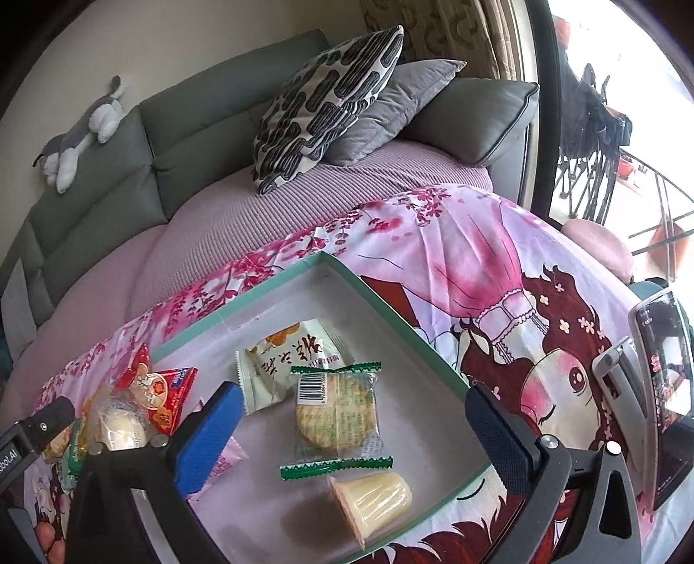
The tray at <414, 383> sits 171 mm from the camera.
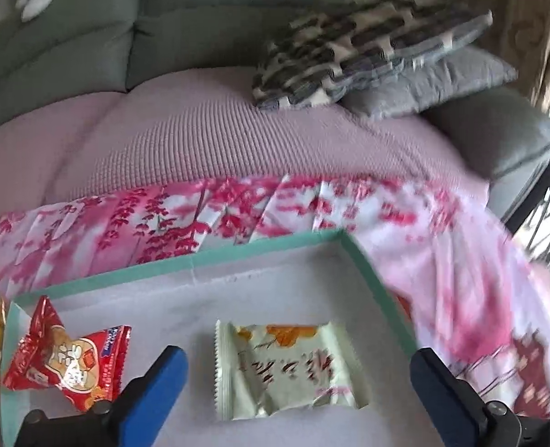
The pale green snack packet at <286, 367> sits 145 mm from the camera.
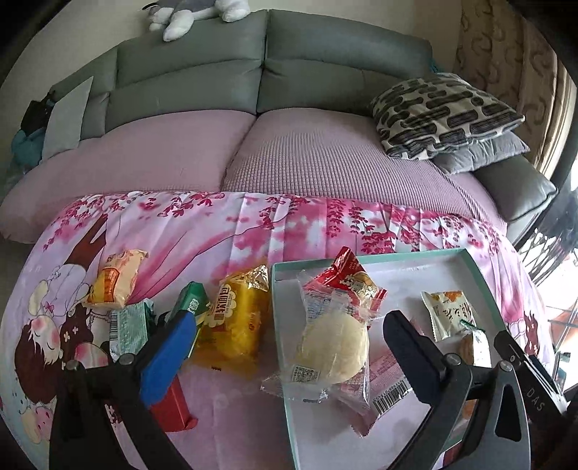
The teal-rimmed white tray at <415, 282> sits 247 mm from the camera.
